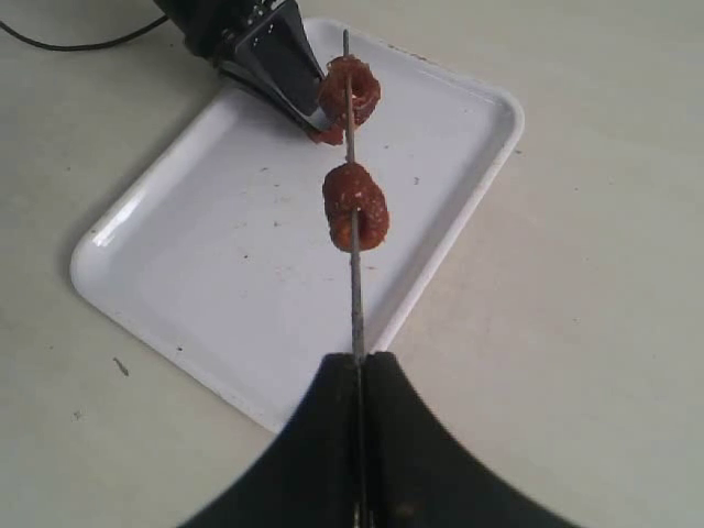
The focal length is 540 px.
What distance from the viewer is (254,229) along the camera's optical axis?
1.107 ft

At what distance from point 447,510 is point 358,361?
50 mm

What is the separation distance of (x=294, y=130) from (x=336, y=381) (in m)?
0.290

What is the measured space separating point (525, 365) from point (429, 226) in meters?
0.096

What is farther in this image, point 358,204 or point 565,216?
point 565,216

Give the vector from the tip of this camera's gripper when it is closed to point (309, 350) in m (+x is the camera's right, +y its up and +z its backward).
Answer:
(-0.024, -0.026, -0.180)

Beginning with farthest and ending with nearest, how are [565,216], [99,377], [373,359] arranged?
1. [565,216]
2. [99,377]
3. [373,359]

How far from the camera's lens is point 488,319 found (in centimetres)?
30.2

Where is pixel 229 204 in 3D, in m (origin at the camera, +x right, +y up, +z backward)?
(-0.077, 0.025, -0.347)

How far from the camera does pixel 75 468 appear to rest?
283 millimetres

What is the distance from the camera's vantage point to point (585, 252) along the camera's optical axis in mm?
315

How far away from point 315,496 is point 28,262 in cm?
33.7

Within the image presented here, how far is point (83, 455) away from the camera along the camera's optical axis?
0.286 m

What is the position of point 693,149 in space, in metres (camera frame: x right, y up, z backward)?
(0.215, 0.058, -0.342)

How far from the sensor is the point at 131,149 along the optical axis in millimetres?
375

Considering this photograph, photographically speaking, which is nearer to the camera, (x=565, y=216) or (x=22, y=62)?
(x=565, y=216)

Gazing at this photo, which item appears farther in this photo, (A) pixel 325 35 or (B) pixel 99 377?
(A) pixel 325 35

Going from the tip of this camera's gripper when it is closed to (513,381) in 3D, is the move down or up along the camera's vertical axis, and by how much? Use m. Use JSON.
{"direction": "down", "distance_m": 0.039}

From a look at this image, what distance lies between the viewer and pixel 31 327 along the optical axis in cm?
32.1

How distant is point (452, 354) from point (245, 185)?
0.168 metres

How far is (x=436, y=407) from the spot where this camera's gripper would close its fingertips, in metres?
0.176

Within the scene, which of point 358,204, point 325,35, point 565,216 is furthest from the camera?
point 325,35

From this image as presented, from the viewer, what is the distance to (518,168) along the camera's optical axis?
0.344 meters

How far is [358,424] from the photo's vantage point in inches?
4.07

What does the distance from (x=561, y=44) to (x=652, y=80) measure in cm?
6.5

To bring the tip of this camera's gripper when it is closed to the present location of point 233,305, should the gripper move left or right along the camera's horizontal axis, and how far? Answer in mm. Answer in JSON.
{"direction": "left", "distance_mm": 69}

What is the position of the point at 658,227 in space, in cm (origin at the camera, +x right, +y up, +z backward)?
(18.0, 0.9, -32.0)
